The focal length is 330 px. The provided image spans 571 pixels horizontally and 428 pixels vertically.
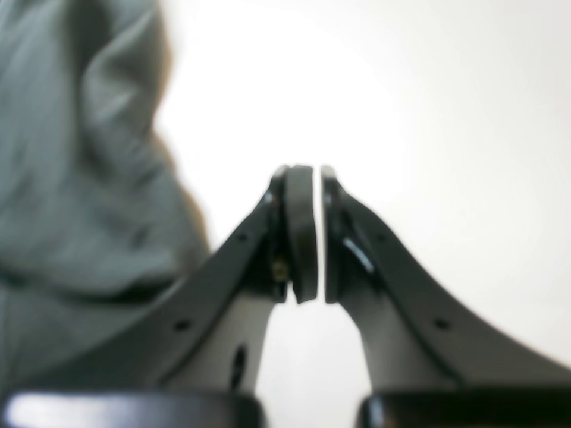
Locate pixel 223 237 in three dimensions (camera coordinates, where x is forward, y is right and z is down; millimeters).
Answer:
(198, -36, 14)

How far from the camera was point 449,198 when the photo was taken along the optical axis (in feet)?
0.597

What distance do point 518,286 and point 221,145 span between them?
0.195 metres

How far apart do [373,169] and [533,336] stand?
0.121 metres

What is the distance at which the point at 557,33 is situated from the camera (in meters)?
0.204

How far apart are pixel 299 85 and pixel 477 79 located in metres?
0.119

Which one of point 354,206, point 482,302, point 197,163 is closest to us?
point 354,206

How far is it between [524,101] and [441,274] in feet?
0.413

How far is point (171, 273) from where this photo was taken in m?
0.180

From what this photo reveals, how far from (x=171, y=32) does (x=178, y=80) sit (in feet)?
0.166

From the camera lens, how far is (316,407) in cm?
16.1

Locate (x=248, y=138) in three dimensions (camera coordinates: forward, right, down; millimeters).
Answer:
(222, -24, -50)

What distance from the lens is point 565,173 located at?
17.3 cm

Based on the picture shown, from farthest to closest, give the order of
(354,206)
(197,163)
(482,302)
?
(197,163)
(482,302)
(354,206)

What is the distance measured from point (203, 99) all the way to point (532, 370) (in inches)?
9.46

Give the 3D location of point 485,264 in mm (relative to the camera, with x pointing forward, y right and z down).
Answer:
(166, 107, 27)

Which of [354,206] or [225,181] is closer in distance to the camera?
[354,206]

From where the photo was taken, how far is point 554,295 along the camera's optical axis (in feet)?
0.506

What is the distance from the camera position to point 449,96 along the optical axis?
204 mm

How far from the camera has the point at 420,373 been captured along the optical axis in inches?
2.09

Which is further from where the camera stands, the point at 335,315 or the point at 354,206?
the point at 335,315

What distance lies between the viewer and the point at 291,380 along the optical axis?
0.167 m
